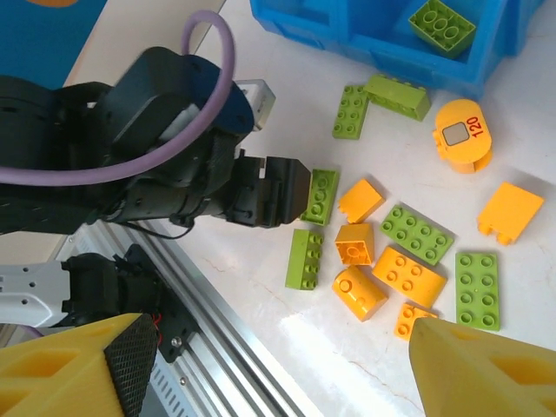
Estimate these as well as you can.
To shift a zoomed-in viewing window from the green lego near (350, 117) over to the green brick near (478, 310), would the window move left or right?
right

Could the gripper sweep through the whole left half of the photo and hit the green brick near (478, 310)?
no

Which of the green lego near (350, 117) or the green brick near (478, 310) survives longer if the picture is cropped upward from its bottom?
the green lego

Working up from the photo's lower edge, would the green lego near (350, 117) be met later than the green brick near (478, 310)?
yes

